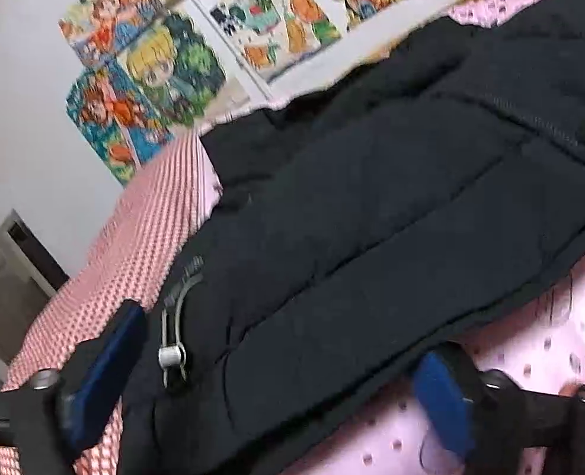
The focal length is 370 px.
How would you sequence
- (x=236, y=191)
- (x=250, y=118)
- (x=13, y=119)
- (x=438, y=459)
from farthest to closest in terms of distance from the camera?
1. (x=13, y=119)
2. (x=250, y=118)
3. (x=236, y=191)
4. (x=438, y=459)

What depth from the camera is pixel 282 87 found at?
38.17 inches

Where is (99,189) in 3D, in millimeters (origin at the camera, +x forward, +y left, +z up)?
(1086, 637, 150)

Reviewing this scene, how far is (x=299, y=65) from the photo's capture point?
3.093ft

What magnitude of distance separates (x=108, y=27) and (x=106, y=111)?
267 millimetres

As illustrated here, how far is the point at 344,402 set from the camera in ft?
0.330

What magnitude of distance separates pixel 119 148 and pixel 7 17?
685 millimetres

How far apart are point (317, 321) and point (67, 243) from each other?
1351 mm

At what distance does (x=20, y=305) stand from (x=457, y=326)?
1.706m

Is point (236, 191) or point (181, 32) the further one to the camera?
point (181, 32)

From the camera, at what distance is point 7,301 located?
125.3 cm

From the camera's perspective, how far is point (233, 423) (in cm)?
10.6

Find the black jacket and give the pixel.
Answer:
[394,222]

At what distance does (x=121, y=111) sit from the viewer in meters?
0.975

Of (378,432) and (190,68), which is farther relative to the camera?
(190,68)

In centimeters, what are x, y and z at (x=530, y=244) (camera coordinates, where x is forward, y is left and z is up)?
(9.5, -7.3, -0.4)

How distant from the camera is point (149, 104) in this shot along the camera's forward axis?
972 mm

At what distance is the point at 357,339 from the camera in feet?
0.340
